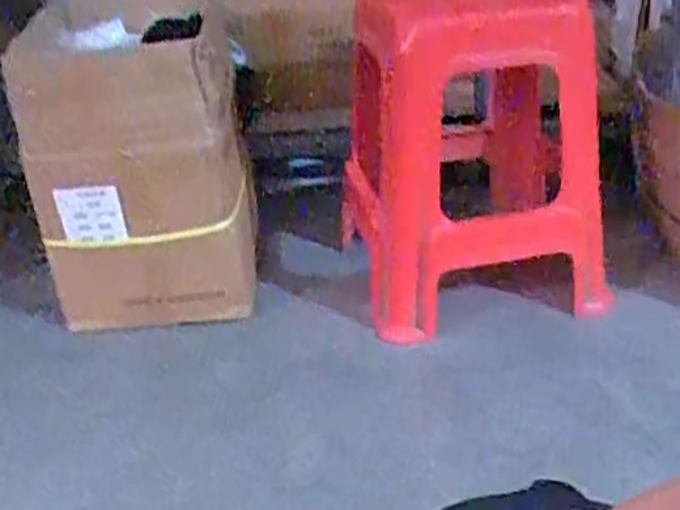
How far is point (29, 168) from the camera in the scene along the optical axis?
60.97 inches

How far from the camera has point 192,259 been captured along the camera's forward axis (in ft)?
5.325

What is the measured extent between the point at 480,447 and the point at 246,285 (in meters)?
0.681

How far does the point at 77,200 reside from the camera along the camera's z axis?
1547 mm

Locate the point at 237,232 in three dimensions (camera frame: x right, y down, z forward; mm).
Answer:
(-188, -42, 1613)

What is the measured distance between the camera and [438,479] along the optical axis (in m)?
1.153

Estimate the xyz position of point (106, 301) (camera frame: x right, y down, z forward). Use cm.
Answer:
(-44.4, 8.8, 167.9)

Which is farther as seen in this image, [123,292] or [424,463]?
[123,292]

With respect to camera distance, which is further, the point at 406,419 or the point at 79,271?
the point at 79,271

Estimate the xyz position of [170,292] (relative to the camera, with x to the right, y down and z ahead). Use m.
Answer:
(-0.320, 0.070, 1.668)

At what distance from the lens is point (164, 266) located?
1625 mm

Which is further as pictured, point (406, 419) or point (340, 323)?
point (340, 323)

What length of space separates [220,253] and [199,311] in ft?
0.445

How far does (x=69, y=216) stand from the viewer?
155.7 centimetres

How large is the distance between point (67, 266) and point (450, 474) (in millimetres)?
856

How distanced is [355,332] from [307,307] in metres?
0.110

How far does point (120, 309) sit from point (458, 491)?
804 mm

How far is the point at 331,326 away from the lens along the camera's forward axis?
63.46 inches

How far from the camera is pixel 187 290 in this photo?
1.675 m

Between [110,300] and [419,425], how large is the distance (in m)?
0.766

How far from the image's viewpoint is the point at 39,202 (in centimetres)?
157.5
